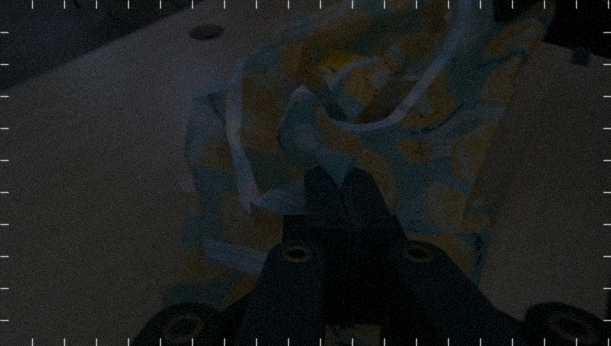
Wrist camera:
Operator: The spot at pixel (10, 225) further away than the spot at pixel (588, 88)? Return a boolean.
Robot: false
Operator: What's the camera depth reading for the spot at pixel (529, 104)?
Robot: 0.405 m
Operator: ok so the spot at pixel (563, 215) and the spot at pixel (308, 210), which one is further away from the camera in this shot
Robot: the spot at pixel (563, 215)
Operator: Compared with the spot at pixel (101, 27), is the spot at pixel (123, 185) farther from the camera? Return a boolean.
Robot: false
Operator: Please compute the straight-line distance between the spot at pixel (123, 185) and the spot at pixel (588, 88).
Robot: 0.513 m
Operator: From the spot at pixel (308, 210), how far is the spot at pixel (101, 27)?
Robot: 2.057 m
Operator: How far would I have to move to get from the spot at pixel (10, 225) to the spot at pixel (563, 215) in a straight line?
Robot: 0.453 m
